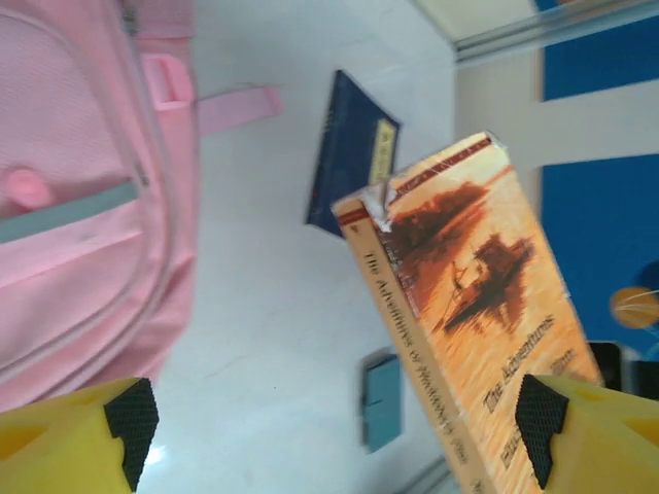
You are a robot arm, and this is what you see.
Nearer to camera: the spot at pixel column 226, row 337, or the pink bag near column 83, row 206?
The pink bag near column 83, row 206.

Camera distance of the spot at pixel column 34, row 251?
About 17 cm.

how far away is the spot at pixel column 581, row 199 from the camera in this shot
About 64 cm.

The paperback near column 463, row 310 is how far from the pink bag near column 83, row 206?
About 18 cm.

